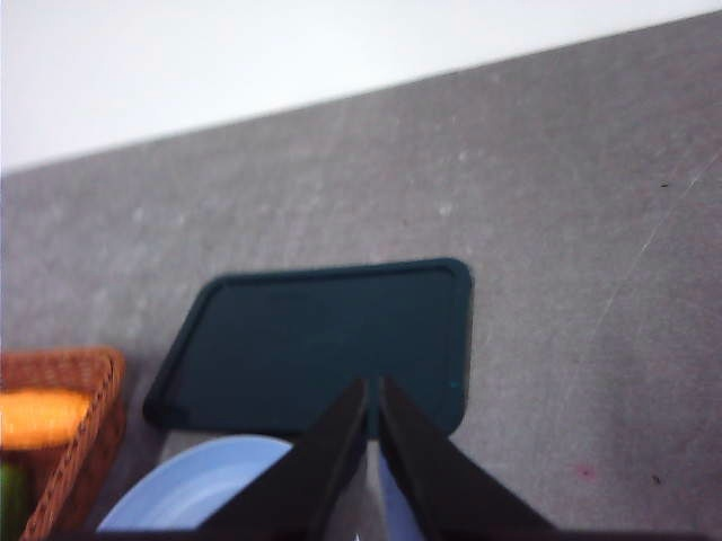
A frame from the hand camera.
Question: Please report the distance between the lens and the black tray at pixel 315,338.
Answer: It's about 42.6 centimetres away.

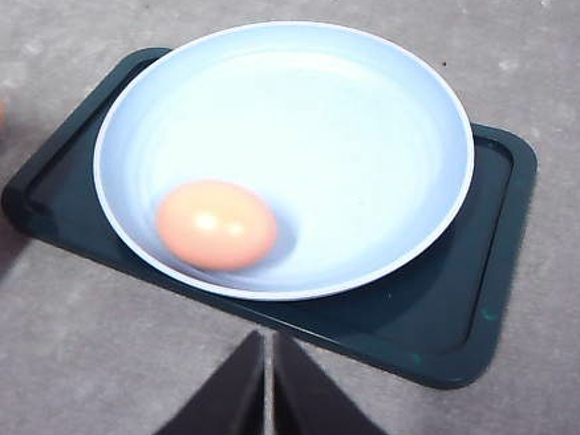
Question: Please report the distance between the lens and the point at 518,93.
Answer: It's about 38.6 centimetres away.

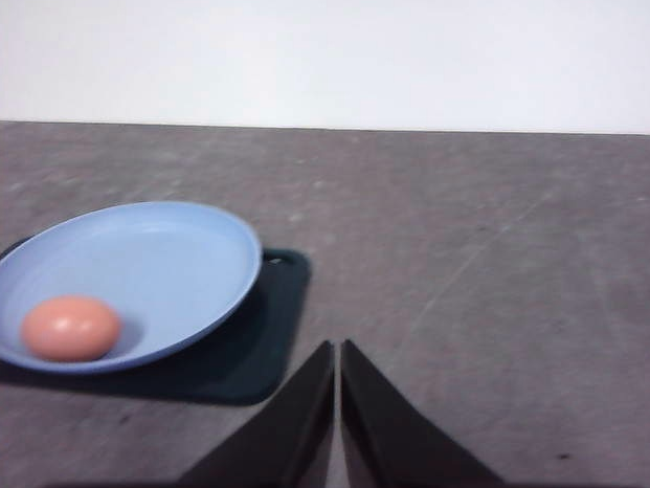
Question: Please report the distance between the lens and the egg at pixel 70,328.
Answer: It's about 29.4 centimetres away.

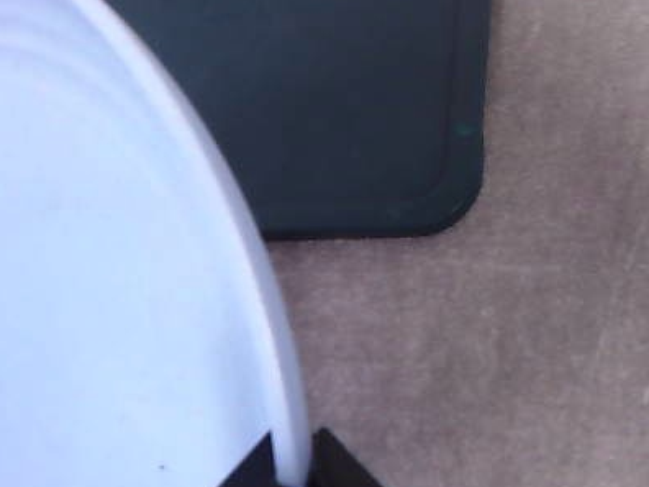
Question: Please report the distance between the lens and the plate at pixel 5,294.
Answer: It's about 17.2 centimetres away.

